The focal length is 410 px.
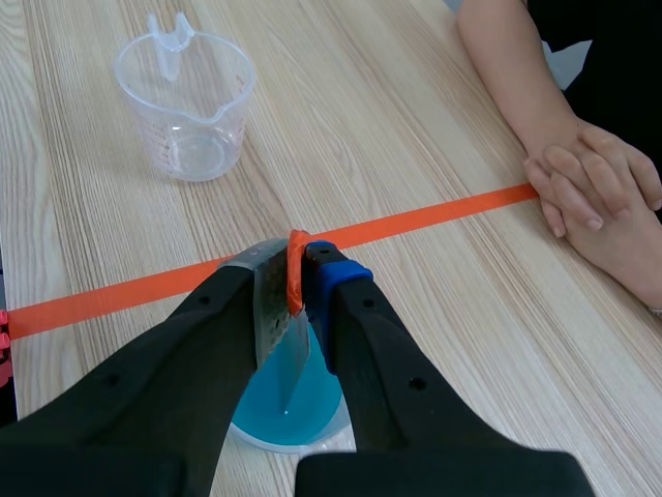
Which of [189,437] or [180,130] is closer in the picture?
[189,437]

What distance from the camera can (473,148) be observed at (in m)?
0.456

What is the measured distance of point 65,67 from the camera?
0.368 meters

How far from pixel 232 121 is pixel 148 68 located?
3.31 inches

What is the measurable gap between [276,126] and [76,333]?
0.249 m

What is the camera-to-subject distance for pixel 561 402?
31.7 cm

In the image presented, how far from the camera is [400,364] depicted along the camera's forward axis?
0.230 feet

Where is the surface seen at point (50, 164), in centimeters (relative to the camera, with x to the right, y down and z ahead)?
(-22.5, -6.5, 31.4)

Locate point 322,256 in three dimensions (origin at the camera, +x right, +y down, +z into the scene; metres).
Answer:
(-0.004, 0.003, 0.114)

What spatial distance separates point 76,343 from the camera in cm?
25.4

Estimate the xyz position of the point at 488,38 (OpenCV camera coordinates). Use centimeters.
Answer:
(19.5, -26.7, 51.5)

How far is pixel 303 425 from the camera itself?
0.244 meters

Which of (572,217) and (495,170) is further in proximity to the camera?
(495,170)

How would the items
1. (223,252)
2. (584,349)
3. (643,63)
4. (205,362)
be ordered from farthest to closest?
(643,63) → (584,349) → (223,252) → (205,362)

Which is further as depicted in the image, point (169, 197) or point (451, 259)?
point (451, 259)

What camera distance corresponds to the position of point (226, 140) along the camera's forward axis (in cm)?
29.6

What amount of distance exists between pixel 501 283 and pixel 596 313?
0.099m

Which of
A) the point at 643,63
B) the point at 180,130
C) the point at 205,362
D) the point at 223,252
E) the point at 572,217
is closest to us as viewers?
the point at 205,362

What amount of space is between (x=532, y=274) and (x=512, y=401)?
0.414 feet

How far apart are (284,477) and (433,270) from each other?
0.200 metres

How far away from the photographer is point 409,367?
7.0cm

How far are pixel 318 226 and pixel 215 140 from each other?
11.0cm

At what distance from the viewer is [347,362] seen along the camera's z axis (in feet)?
0.303
